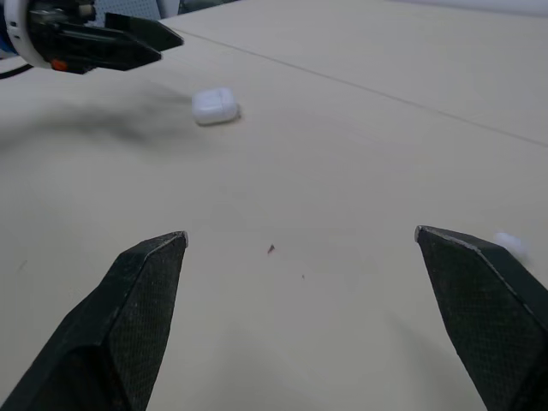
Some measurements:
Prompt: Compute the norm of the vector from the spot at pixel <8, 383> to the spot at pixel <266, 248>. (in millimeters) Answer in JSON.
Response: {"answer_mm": 133}

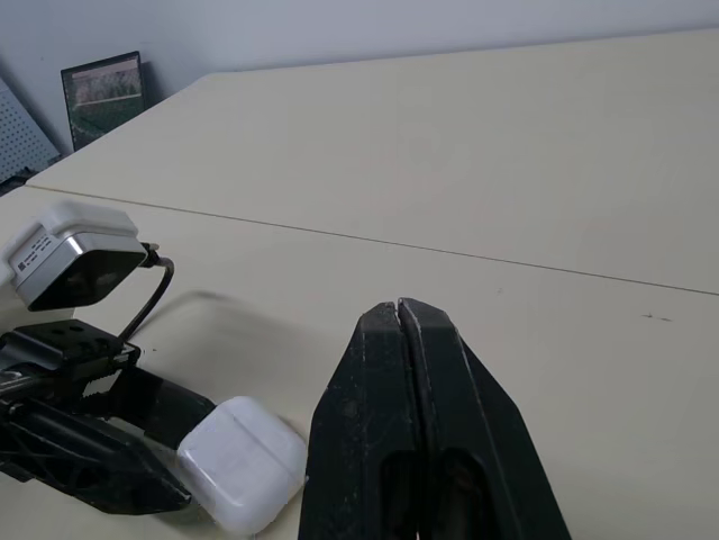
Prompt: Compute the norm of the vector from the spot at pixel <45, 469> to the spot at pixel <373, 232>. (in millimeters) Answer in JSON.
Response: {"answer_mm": 227}

